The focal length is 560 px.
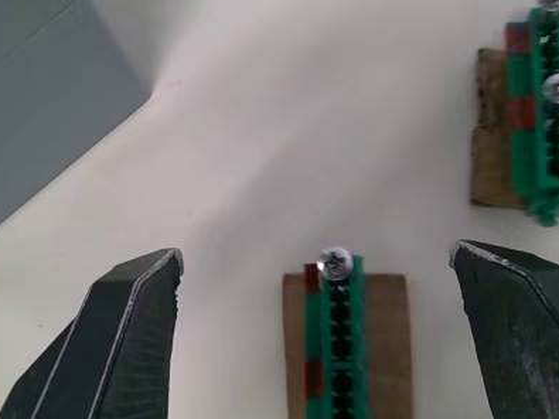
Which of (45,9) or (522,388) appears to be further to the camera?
(45,9)

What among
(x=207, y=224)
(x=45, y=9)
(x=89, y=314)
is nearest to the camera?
(x=89, y=314)

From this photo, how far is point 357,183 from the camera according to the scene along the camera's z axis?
0.135 metres

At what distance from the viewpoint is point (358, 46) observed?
146 millimetres

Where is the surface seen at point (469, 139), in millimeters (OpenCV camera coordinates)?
(46, -17, 135)

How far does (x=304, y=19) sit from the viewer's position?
150 millimetres

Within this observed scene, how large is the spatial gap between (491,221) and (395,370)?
0.041m

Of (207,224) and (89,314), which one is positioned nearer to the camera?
(89,314)

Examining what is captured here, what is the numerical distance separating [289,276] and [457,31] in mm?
76

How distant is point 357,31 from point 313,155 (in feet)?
0.118

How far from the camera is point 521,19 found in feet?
0.463

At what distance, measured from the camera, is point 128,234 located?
139 millimetres

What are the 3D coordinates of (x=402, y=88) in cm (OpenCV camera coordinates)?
(3.1, -3.0, 14.1)

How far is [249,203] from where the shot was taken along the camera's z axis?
137mm

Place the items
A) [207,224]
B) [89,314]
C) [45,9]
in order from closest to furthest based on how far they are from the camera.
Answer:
[89,314]
[45,9]
[207,224]

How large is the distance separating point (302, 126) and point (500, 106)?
0.048 metres

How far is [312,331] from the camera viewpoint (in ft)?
0.397

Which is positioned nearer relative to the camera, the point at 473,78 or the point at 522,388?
the point at 522,388

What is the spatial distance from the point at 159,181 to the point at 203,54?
1.48 inches

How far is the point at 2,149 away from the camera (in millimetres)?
125

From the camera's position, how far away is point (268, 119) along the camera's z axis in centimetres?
14.4

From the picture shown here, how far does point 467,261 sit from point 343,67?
63 millimetres

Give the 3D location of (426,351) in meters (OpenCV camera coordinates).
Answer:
(0.032, 0.031, 0.120)
